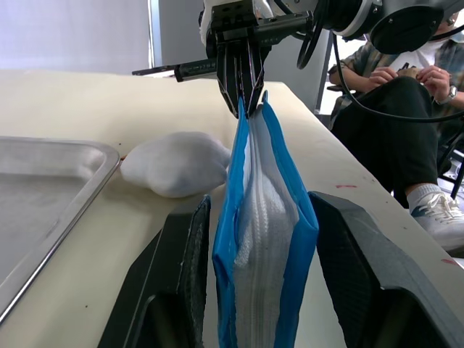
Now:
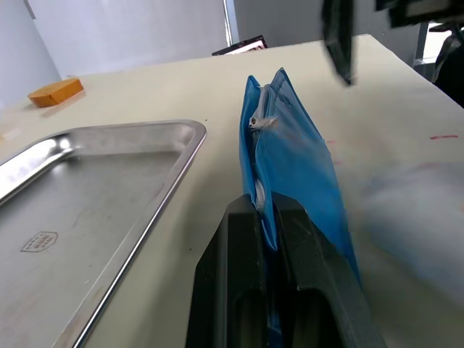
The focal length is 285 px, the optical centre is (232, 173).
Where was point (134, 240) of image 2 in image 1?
[6, 297]
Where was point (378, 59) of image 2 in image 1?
[291, 106]
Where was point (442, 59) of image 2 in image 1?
[336, 113]
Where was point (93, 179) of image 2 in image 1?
out of view
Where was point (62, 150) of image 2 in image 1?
out of view
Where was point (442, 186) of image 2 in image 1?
hidden
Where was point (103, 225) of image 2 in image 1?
out of view
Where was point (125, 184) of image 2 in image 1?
[4, 214]
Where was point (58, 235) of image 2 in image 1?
out of view
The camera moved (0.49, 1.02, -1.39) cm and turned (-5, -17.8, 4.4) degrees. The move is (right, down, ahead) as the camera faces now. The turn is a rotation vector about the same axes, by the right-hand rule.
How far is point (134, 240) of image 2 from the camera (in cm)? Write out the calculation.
In image 1: (6, 297)
Lens distortion: too large to triangulate
Depth ≈ 17.4 cm
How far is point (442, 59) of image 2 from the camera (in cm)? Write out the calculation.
In image 1: (336, 113)
Lens distortion: small
Without the rotation = (336, 113) rotated by (5, 17.8, -4.4) degrees = (451, 59)
Disparity in x = 451 - 442 = 9 px, too small to triangulate
Depth ≈ 96.2 cm
